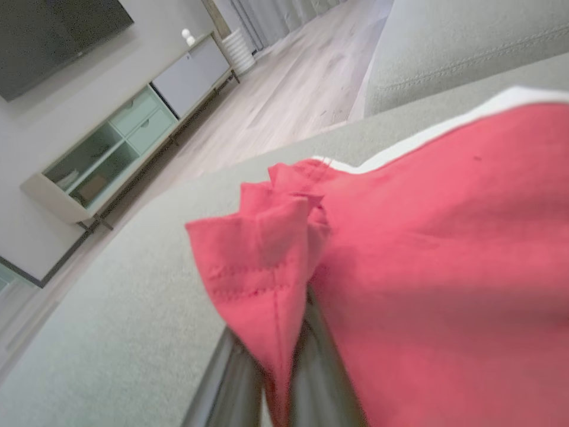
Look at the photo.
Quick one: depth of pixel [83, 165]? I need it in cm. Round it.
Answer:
178 centimeters
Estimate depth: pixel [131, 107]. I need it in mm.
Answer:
1996 millimeters
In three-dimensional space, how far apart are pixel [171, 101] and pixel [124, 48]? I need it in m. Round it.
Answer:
0.61 meters
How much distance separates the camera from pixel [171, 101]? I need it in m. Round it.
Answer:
2.25 meters
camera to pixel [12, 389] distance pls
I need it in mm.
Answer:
311 millimeters
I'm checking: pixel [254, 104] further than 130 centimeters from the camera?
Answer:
Yes
